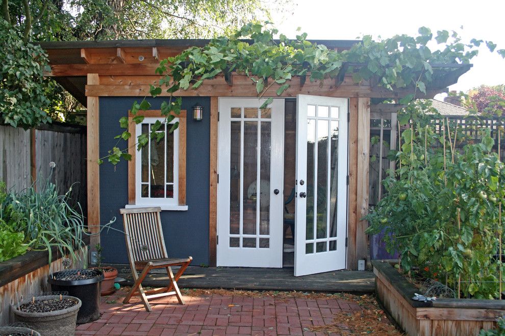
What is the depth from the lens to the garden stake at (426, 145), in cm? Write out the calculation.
Edge pixels: (426, 125), (425, 164)
True span across the line of sight ≈ 37.1 cm
Span in the image = sqrt((426 - 425)^2 + (164 - 125)^2) = 39 px
Focal length ≈ 460 px
Depth = focal length * true span / span in the image = 460 * 37.1 / 39 = 437.6 cm
